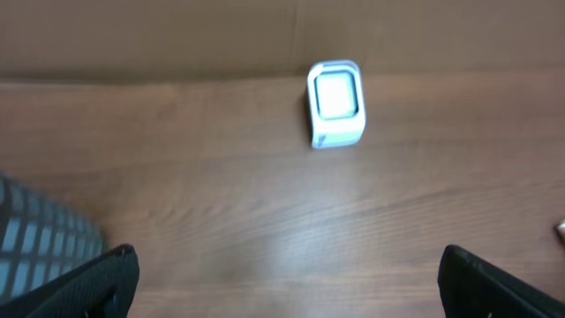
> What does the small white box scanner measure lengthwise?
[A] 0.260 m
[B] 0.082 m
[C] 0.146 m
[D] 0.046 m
[C]
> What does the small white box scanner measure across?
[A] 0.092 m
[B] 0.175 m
[A]
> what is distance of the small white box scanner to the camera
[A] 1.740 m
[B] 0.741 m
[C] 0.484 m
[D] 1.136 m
[C]
